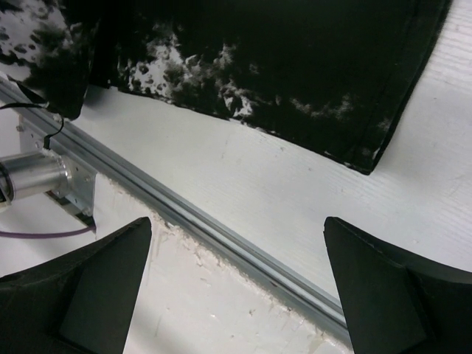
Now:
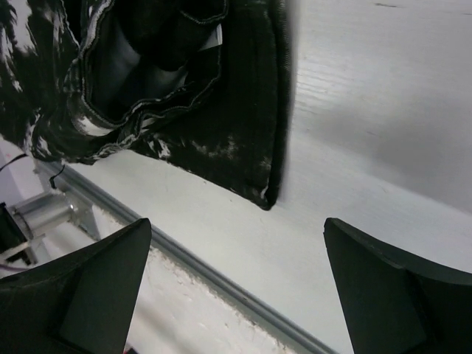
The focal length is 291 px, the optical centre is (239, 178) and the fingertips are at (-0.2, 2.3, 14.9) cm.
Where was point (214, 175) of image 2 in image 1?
[307, 137]
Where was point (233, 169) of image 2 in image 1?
[337, 131]
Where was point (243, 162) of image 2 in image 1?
[354, 123]
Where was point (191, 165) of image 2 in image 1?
[278, 126]
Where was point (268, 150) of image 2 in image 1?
[392, 111]
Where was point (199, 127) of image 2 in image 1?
[307, 84]
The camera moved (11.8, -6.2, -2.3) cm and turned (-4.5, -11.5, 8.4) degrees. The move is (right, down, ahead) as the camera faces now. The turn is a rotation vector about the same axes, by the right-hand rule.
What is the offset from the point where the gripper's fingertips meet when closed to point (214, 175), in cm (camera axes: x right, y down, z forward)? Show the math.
Match in image 1: (307, 137)
Lens distortion: small
Corrected for the turn = (307, 137) rotated by (4.5, 11.5, -8.4) degrees = (365, 95)
Parallax in x = 365 - 214 = 151 px
Pixels from centre = 365 - 239 = 126 px
Depth = (focal length * move right - pixels from centre * move ahead) / parallax = (291 * 11.8 - 126 * (-2.3)) / 151 = (3433.8 - (-289.8)) / 151 = 3723.6 / 151 = 24.7 cm
Right of the camera = (x - centre x) * depth / focal length = (214 - 239) * 24.7 / 291 = -2.1 cm
Down from the camera = (y - centre y) * depth / focal length = (175 - 178) * 24.7 / 291 = -0.3 cm
From the fingertips = (right, down, depth) - fingertips = (-2.1, -0.3, 24.7) - (-0.2, 2.3, 14.9) = (-1.9, -2.6, 9.8) cm
Would closing now pinch that exact spot? no
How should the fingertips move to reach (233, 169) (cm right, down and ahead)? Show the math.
Match in image 1: (337, 131)
Lens distortion: small
Corrected for the turn = (337, 131) rotated by (4.5, 11.5, -8.4) degrees = (399, 82)
Parallax in x = 399 - 233 = 166 px
Pixels from centre = 399 - 239 = 160 px
Depth = (focal length * move right - pixels from centre * move ahead) / parallax = (291 * 11.8 - 160 * (-2.3)) / 166 = (3433.8 - (-368)) / 166 = 3801.8 / 166 = 22.9 cm
Right of the camera = (x - centre x) * depth / focal length = (233 - 239) * 22.9 / 291 = -0.5 cm
Down from the camera = (y - centre y) * depth / focal length = (169 - 178) * 22.9 / 291 = -0.7 cm
From the fingertips = (right, down, depth) - fingertips = (-0.5, -0.7, 22.9) - (-0.2, 2.3, 14.9) = (-0.3, -3.0, 8.0) cm
Would closing now pinch that exact spot? no
